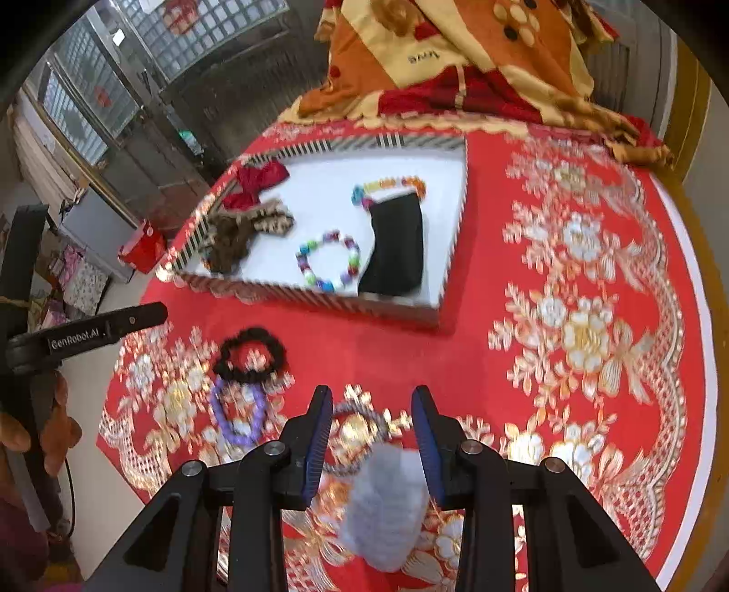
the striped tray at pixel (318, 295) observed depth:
219 millimeters
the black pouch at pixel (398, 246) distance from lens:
211 millimeters
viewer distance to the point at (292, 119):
474 millimeters
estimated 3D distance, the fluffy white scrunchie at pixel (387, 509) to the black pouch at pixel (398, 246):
184 millimeters
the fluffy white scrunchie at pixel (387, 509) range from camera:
137 millimeters
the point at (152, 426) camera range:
248 millimeters
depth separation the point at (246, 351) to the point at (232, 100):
430 millimeters
